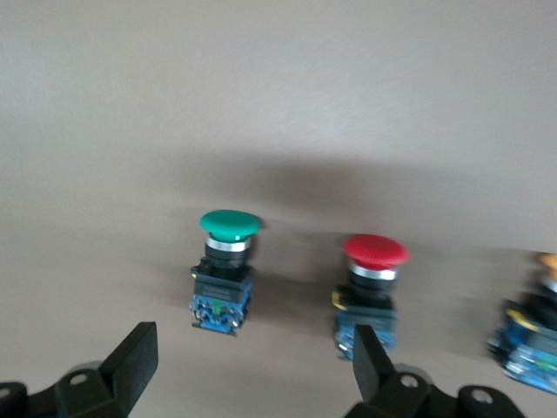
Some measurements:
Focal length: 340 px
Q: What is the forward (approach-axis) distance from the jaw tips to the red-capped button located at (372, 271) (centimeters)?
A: 4
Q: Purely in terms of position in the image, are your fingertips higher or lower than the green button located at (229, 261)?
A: Lower
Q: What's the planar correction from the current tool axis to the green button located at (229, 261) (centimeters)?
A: 2 to the left / 2 up
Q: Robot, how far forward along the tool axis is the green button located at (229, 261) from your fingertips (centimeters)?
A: 5
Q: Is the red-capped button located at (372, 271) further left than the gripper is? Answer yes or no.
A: No
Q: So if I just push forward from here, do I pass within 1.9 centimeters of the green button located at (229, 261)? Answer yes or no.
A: No
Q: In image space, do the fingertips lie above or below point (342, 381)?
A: Above
